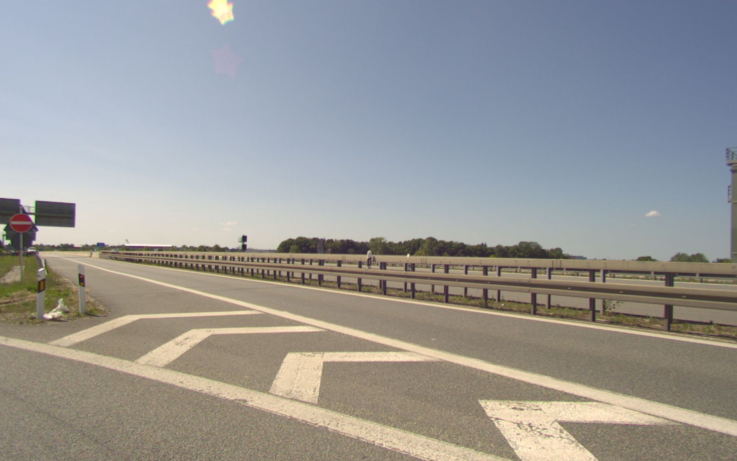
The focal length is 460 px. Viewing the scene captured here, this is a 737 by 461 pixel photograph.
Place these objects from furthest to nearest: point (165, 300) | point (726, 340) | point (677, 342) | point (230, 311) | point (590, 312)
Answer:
point (165, 300)
point (590, 312)
point (230, 311)
point (726, 340)
point (677, 342)

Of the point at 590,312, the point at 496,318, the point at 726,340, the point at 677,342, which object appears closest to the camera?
the point at 677,342

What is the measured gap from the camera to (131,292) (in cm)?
1440

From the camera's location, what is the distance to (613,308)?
12.3 metres

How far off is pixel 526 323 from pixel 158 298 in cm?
959

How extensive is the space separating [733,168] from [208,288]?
4117 centimetres

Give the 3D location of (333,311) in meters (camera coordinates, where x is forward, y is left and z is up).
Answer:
(9.94, 0.77, -1.70)

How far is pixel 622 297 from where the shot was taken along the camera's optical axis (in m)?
8.69

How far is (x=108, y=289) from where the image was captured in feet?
50.2

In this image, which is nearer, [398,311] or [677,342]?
[677,342]

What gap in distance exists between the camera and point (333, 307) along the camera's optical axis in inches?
422

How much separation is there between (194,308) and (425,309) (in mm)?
5377

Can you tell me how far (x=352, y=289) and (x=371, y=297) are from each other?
12.8 feet

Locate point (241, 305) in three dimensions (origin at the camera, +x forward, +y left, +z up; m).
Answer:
(10.95, 3.08, -1.75)

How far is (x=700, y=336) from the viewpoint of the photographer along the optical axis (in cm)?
778

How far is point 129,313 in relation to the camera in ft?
32.6

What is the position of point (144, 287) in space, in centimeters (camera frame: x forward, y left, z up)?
(1641, 818, -201)

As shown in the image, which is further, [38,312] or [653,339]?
[38,312]

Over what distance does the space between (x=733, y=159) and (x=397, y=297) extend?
37520mm

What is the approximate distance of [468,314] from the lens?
9728mm

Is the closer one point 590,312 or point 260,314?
point 260,314

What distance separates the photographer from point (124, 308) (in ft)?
35.0

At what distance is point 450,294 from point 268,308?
22.3ft
